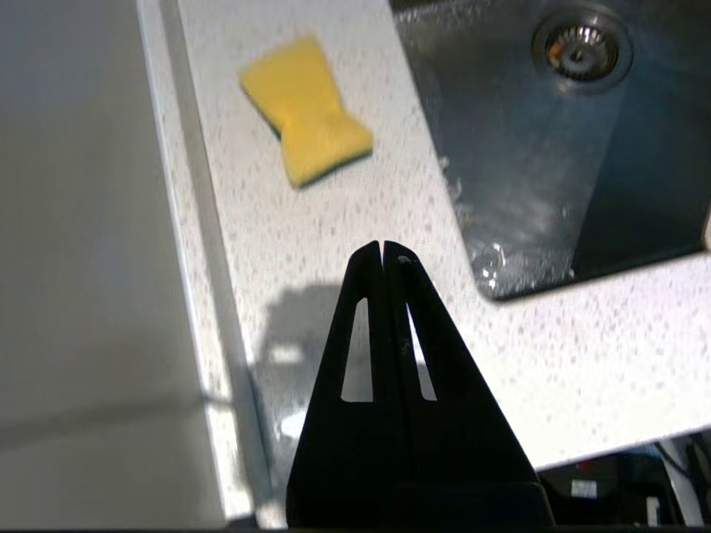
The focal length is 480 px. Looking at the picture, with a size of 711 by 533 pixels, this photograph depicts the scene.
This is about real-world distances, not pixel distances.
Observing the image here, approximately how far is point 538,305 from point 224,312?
0.640 feet

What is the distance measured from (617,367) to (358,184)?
0.199m

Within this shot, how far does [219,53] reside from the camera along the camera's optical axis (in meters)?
0.360

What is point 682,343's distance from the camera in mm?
294

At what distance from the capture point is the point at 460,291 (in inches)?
12.18

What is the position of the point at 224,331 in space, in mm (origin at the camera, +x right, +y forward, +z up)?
(-77, 281, -38)

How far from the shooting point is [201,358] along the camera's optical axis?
0.886 ft

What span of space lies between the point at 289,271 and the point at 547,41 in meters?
0.350

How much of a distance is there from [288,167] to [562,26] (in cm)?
32.3

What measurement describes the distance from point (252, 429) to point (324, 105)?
0.216 meters

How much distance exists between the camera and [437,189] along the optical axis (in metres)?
0.323

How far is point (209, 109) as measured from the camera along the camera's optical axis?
1.149ft

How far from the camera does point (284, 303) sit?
1.035ft

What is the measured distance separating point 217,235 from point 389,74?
0.165 m

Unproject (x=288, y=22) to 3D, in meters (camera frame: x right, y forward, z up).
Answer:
(-0.050, 0.360, 0.183)

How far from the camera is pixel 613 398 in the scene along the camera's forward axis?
0.289 meters

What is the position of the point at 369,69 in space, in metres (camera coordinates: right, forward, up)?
(0.010, 0.344, 0.140)

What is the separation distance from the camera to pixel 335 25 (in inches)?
13.99
